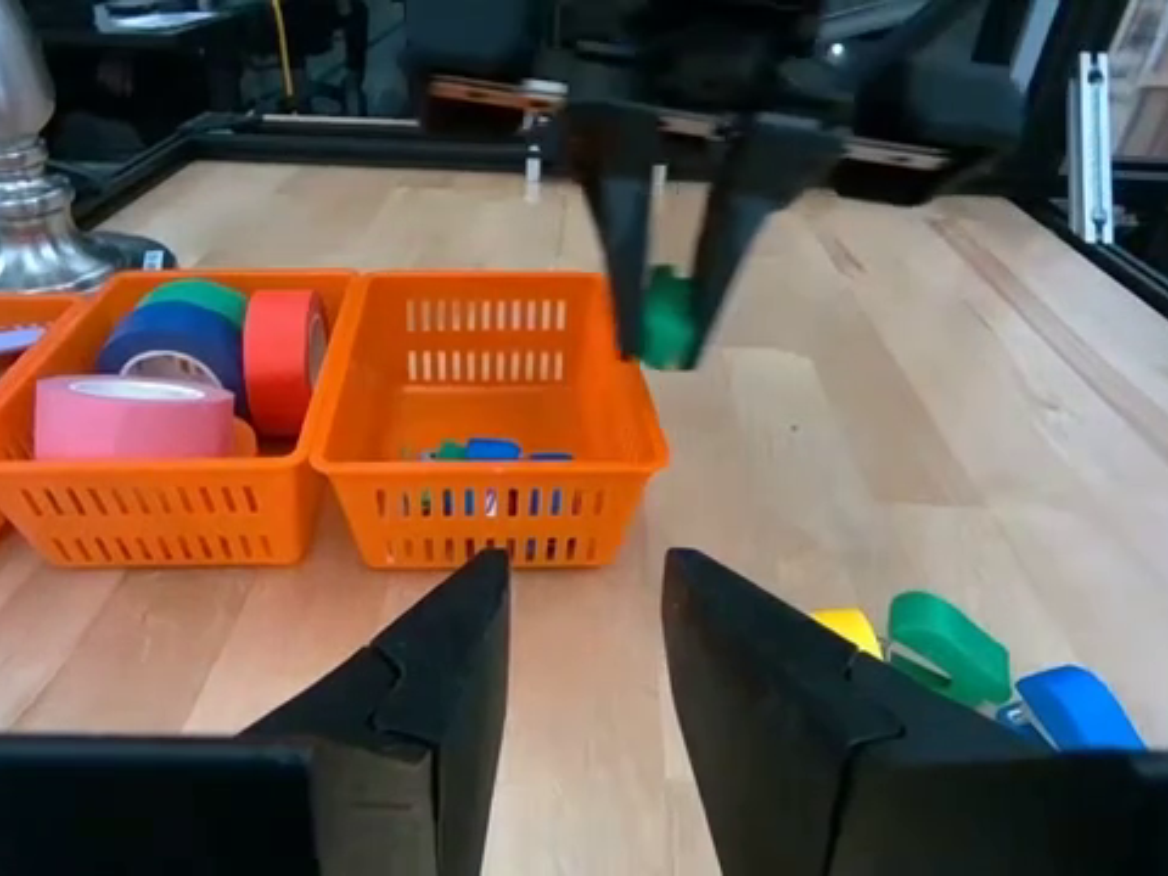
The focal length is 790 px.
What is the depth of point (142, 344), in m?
0.312
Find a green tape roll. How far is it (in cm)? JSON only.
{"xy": [203, 293], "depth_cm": 34.0}
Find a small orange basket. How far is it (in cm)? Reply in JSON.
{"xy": [480, 354], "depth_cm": 38.9}
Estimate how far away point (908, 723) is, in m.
0.060
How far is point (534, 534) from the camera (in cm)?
27.6
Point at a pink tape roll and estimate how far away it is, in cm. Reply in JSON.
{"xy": [105, 417], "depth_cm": 26.1}
